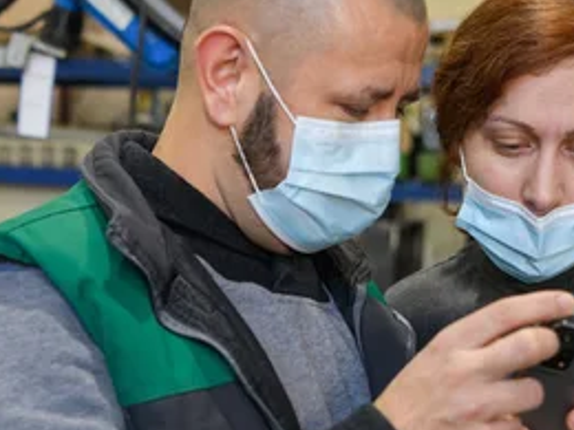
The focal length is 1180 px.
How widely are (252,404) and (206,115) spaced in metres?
0.30

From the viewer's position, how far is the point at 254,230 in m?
1.14

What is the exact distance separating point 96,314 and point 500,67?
750 mm

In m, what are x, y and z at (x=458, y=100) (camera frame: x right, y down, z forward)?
(0.23, -0.15, 1.58)

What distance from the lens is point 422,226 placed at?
5.32 metres

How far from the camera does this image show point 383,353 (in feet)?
3.89

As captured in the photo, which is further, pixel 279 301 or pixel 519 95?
pixel 519 95

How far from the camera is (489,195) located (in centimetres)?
155

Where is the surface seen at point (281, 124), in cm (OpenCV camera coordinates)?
(-1, -9, 112)

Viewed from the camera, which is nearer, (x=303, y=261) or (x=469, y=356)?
(x=469, y=356)

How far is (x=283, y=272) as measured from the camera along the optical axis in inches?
45.8

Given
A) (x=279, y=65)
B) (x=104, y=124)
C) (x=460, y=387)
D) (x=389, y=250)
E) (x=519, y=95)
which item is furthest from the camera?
(x=104, y=124)

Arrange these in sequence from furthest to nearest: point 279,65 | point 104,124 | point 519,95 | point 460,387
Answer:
point 104,124 > point 519,95 > point 279,65 > point 460,387

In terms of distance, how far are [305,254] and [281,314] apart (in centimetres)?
12

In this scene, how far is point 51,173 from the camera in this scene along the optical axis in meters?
4.74

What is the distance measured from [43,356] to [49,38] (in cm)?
179

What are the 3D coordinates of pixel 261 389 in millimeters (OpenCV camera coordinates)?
(-22, 150, 1005)

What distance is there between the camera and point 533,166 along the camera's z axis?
5.05 ft

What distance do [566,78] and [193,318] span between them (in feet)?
2.37

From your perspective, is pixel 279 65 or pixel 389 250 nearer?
pixel 279 65

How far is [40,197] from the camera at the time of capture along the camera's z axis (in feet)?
15.8

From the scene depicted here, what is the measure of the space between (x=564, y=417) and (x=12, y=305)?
479 mm

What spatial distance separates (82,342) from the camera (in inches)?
37.0
